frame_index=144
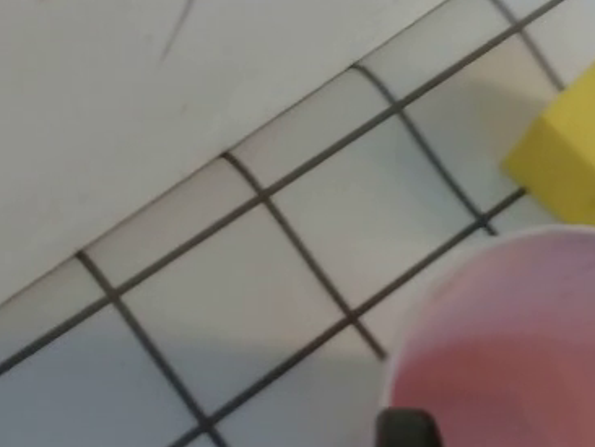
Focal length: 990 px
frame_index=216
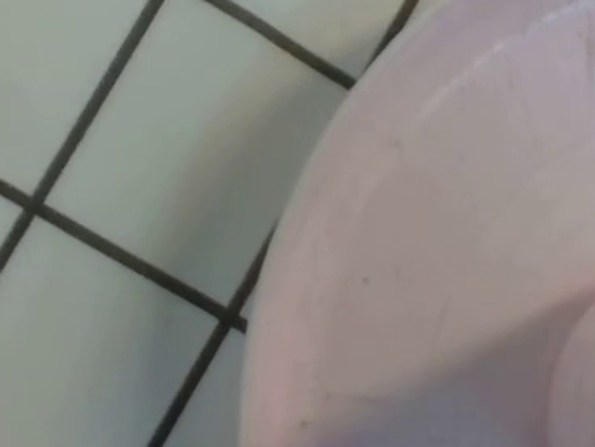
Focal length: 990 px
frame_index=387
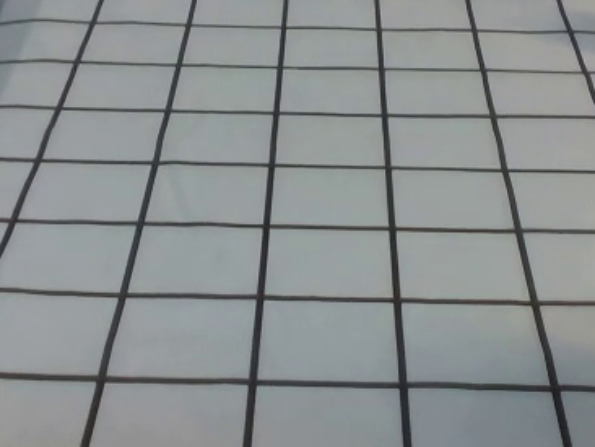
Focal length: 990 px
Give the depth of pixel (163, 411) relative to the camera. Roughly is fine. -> 0.32 m
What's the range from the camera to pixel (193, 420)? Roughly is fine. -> 0.32 m
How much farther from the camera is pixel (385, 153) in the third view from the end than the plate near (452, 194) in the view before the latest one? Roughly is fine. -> 0.10 m
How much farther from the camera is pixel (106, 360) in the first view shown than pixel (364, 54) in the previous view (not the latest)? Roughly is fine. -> 0.07 m
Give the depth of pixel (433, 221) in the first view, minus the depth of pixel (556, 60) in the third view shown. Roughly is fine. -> -0.23 m
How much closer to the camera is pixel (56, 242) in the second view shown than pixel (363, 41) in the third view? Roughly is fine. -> 0.34 m
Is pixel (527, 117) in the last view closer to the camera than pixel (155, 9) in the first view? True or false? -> false
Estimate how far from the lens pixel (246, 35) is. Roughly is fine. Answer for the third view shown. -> 0.52 m
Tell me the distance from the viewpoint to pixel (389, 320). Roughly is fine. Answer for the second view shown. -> 0.18 m
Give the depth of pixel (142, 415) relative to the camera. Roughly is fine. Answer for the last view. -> 0.32 m
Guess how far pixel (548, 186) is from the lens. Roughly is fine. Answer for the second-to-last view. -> 0.18 m
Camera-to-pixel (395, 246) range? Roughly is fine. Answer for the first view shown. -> 0.27 m
